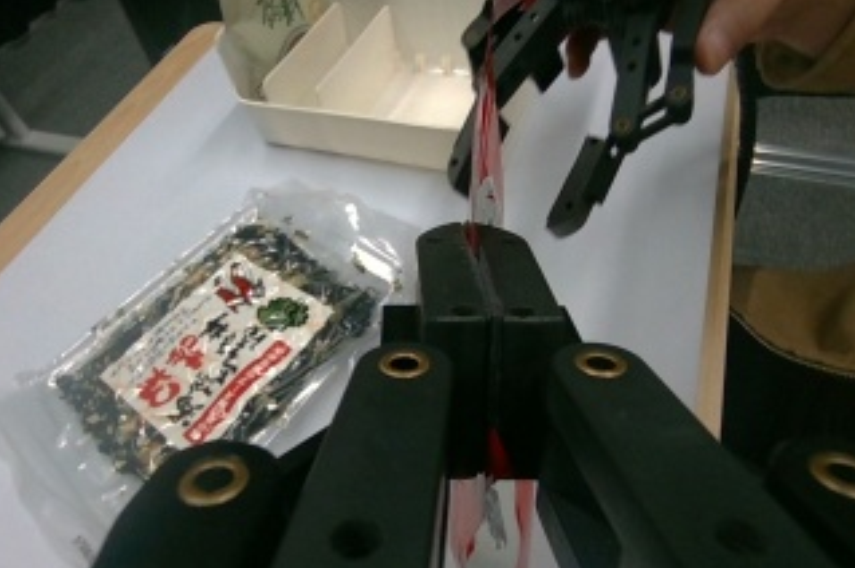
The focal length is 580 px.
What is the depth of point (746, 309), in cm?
42.2
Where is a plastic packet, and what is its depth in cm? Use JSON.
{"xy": [202, 365], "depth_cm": 35.5}
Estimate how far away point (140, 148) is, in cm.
52.5
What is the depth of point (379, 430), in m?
0.065
